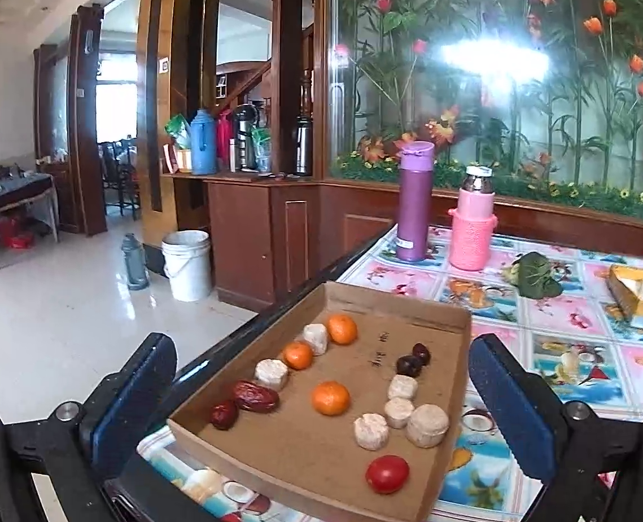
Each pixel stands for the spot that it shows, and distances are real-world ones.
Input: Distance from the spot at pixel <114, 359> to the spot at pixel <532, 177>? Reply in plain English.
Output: Between the spot at pixel <532, 177> and the spot at pixel <114, 359>, the distance is 2099 millimeters.
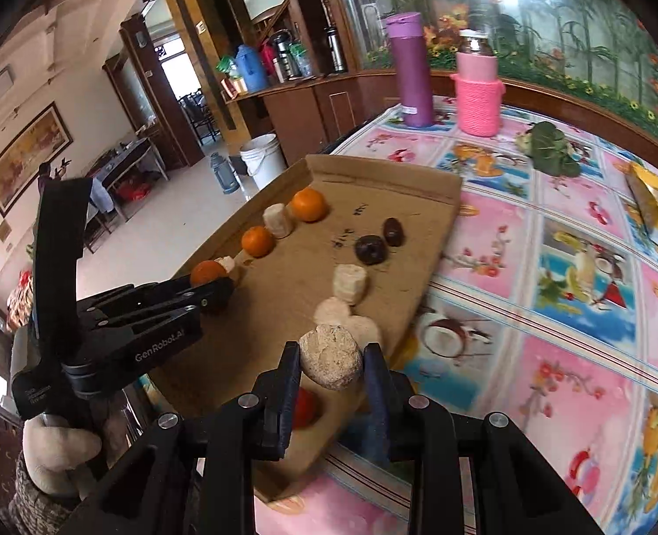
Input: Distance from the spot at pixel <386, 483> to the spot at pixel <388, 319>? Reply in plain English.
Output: Between the spot at pixel <388, 319> and the spot at pixel <386, 483>, the distance is 113 millimeters.
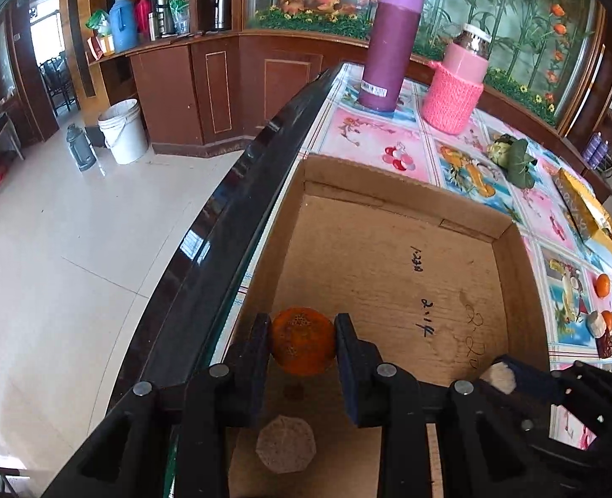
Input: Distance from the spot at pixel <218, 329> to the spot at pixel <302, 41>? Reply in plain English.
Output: Between the spot at pixel <302, 41> and the spot at pixel <218, 329>, the distance is 1237 millimeters.
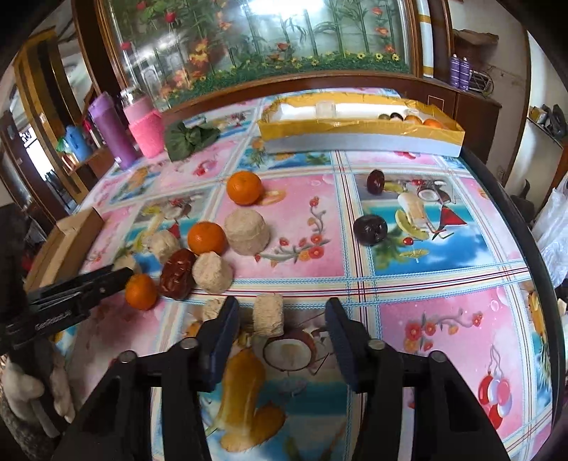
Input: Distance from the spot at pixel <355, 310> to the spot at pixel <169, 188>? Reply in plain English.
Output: Between the spot at pixel <169, 188> and the spot at pixel <355, 310>, the distance is 293 millimeters.
